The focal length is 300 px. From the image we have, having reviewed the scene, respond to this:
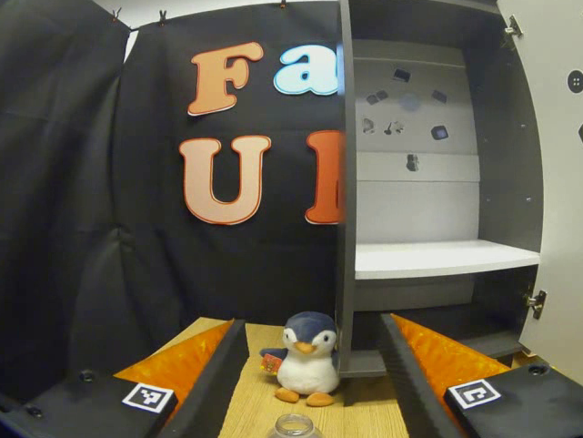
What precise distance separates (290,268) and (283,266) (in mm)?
23

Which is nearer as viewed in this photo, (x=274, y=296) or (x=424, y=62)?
(x=424, y=62)

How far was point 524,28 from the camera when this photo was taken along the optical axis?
0.294 meters

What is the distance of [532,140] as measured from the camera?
389mm

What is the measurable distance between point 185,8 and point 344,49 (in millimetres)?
1044

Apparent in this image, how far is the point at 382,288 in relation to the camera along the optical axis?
2.165 feet

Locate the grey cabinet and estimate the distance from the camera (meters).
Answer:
(347, 159), 0.390 meters

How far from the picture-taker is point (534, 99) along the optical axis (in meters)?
0.349

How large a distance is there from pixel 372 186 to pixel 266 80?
557 mm

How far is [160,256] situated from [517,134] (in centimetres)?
113.5

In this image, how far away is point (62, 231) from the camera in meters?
0.701

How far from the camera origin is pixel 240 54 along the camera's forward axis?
88.5 centimetres

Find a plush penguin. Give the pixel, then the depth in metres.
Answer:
(307, 358), 0.493 metres

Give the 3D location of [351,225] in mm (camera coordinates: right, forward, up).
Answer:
(83, 399, -11)

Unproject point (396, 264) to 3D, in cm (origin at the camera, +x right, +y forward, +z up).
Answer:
(15.9, 42.3, -8.2)

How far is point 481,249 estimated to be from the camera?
0.490m

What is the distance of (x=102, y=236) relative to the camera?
33.33 inches

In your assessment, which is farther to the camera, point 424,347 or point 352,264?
point 352,264

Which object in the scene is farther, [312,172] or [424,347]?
[312,172]
